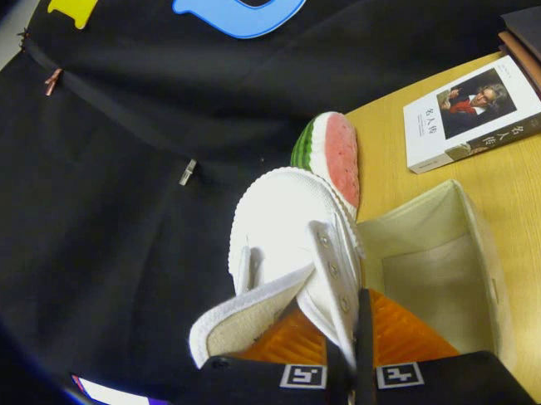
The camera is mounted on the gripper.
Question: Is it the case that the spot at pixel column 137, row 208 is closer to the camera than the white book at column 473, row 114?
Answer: no

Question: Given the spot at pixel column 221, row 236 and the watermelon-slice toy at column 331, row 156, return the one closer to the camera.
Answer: the watermelon-slice toy at column 331, row 156

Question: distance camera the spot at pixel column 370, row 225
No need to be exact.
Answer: 32 centimeters

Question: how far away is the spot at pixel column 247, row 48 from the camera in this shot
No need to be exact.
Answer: 65 centimeters

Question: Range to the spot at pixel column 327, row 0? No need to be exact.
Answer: 47 centimeters

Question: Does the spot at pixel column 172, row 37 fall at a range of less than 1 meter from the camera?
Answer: yes

